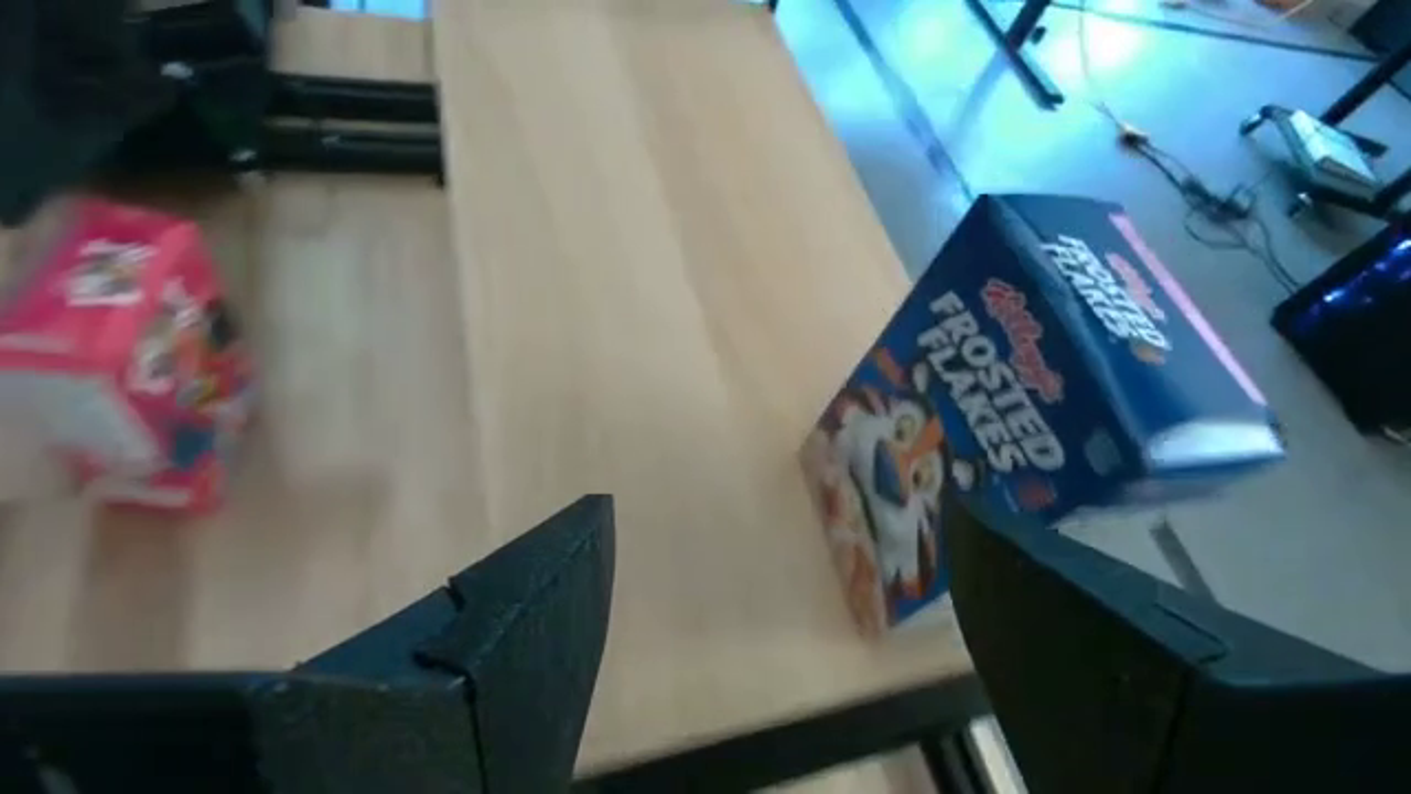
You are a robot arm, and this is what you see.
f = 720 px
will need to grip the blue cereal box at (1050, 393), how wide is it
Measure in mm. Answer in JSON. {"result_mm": 70}
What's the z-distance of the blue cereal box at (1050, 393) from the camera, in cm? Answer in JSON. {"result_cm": 15.1}
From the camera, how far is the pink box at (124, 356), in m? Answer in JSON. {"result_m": 0.244}
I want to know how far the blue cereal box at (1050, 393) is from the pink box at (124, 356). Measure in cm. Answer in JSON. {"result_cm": 29.0}
